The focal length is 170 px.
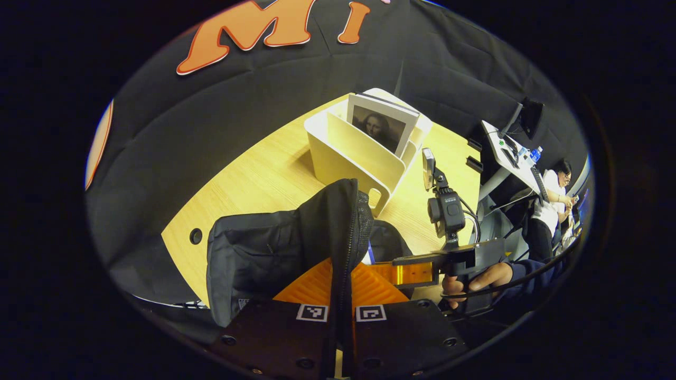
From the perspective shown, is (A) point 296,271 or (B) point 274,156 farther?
(B) point 274,156

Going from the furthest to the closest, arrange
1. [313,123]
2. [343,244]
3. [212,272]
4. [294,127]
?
[294,127]
[313,123]
[212,272]
[343,244]

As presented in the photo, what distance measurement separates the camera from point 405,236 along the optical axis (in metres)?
0.41

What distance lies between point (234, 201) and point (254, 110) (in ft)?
1.09

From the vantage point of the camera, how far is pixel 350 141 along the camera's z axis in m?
0.41

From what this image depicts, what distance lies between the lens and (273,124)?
0.56 metres

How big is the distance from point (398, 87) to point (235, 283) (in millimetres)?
1226

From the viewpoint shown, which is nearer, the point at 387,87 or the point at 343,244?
the point at 343,244

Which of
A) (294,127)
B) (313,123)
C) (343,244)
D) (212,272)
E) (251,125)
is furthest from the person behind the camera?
(294,127)

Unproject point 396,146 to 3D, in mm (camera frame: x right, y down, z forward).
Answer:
(151, -130, 386)

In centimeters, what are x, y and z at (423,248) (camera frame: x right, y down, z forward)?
(23.8, 17.3, 39.4)

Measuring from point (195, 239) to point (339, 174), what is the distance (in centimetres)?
48.7

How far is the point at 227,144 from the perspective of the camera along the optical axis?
0.45m

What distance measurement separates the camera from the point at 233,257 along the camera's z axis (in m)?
0.29

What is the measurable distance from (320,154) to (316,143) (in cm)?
3.4

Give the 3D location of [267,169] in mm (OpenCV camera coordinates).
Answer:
(-222, -88, 510)

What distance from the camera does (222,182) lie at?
0.48m

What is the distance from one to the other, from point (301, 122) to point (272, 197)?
387 millimetres

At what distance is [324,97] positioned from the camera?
648mm

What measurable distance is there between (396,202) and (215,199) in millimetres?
563

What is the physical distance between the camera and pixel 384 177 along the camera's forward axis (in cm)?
42.8

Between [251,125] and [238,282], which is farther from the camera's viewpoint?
[251,125]

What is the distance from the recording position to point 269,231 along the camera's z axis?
1.119ft
